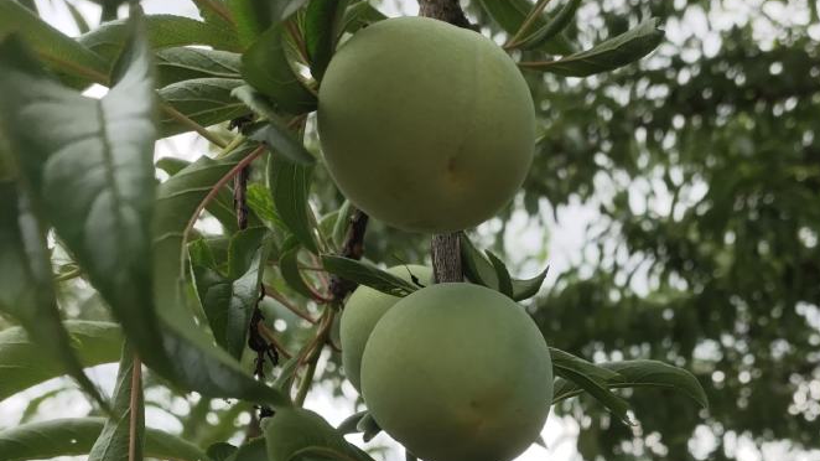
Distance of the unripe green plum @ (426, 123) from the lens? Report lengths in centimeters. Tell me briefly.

From the lens, the unripe green plum @ (426, 123) is about 31.7 cm away.

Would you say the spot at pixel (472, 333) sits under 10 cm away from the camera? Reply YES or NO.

NO.

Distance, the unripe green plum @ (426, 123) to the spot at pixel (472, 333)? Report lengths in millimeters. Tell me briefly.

The unripe green plum @ (426, 123) and the spot at pixel (472, 333) are 46 mm apart.

